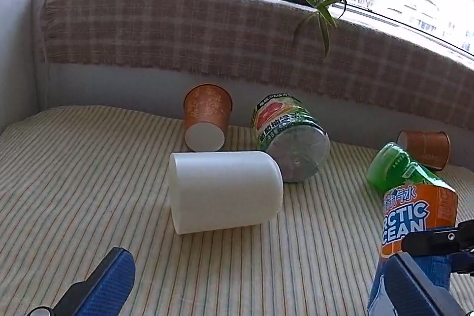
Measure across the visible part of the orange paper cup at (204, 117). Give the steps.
True size ≈ 5.9 cm
Edges: (183, 117), (229, 117)
Apparent size = 229 − 183 = 46 px
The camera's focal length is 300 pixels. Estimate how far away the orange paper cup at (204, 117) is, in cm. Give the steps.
Distance from the camera = focal length × true size / apparent size = 300 × 5.9 / 46 = 38.5 cm
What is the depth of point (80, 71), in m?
0.436
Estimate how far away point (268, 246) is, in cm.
28.2
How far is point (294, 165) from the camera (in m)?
0.355
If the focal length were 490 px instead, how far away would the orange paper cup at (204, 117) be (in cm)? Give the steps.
Distance from the camera = focal length × true size / apparent size = 490 × 5.9 / 46 = 62.8 cm
